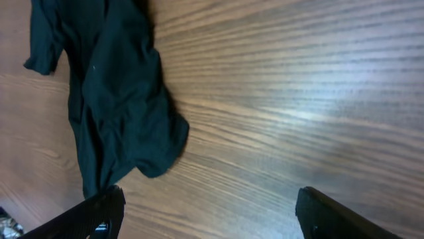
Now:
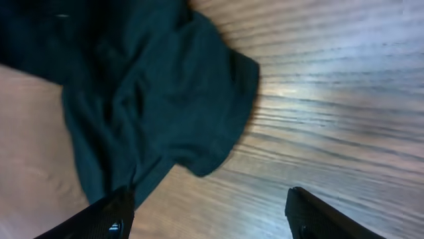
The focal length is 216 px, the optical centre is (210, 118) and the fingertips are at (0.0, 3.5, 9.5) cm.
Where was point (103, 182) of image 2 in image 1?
[95, 169]
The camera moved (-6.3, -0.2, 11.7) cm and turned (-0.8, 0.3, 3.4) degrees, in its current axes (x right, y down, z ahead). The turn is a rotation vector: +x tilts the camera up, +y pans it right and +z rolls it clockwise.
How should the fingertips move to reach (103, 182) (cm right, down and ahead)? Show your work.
In image 1: (95, 169)
Lens distortion: small
Corrected for the turn = (95, 169) rotated by (0.8, -0.3, -3.4) degrees = (97, 173)
Shift in y = 173 − 182 = -9 px, too small to triangulate
Estimated depth ≈ 27.0 cm
Right of the camera = (x − centre x) × depth ÷ focal length = (103 − 210) × 27.0 ÷ 216 = -13.4 cm
Down from the camera = (y − centre y) × depth ÷ focal length = (182 − 118) × 27.0 ÷ 216 = 8.0 cm
From the fingertips = (right, down, depth) − fingertips = (-13.4, 8.0, 27.0) − (0.0, 3.5, 9.5) = (-13.4, 4.5, 17.5) cm
Is that point where the fingertips would close? no
